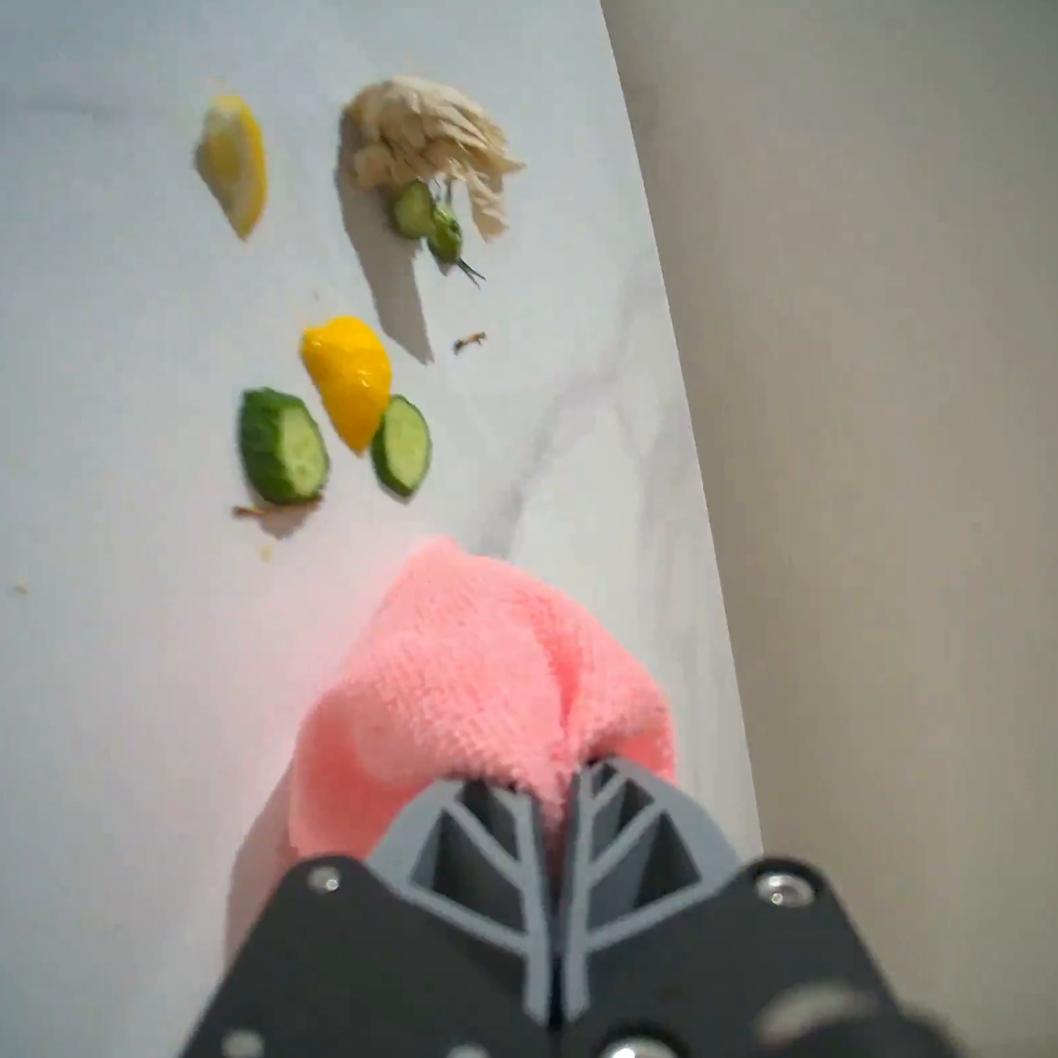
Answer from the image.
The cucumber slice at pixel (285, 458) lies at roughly one hundred forty-nine millimetres from the camera.
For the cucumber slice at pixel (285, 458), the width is twenty millimetres.
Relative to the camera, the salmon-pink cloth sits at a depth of one hundred eight millimetres.
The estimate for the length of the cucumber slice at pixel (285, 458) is twenty-eight millimetres.
